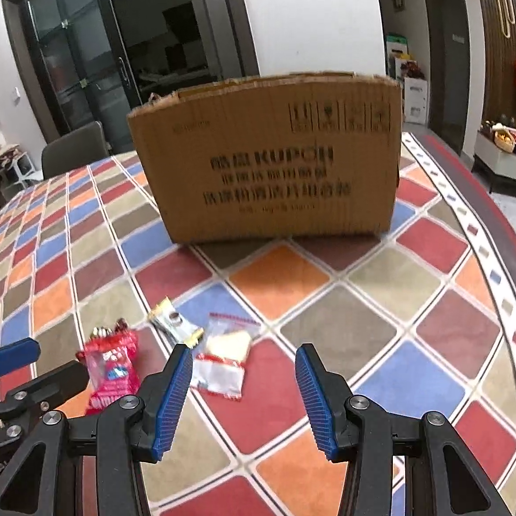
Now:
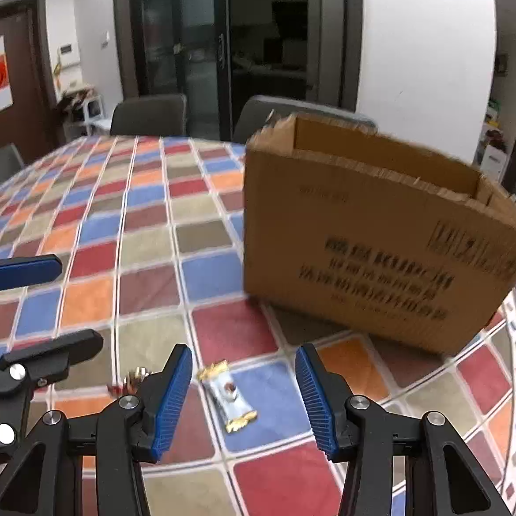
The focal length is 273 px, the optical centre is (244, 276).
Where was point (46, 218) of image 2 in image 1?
[5, 262]
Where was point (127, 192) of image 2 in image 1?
[68, 214]
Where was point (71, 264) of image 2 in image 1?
[33, 284]
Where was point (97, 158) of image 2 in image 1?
[37, 201]
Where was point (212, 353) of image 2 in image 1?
[156, 297]
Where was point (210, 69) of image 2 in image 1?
[120, 93]
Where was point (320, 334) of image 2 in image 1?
[247, 252]
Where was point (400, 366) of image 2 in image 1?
[334, 255]
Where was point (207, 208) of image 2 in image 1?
[136, 199]
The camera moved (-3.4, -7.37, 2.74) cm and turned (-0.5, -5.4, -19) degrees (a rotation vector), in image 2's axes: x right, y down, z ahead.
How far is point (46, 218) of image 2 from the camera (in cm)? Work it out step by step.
Same point in image 1: (5, 262)
Lens distortion: too large to triangulate
Estimated depth ≈ 41.5 cm
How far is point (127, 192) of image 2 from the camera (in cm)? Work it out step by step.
Same point in image 1: (68, 214)
Lens distortion: too large to triangulate
Estimated depth ≈ 45.5 cm
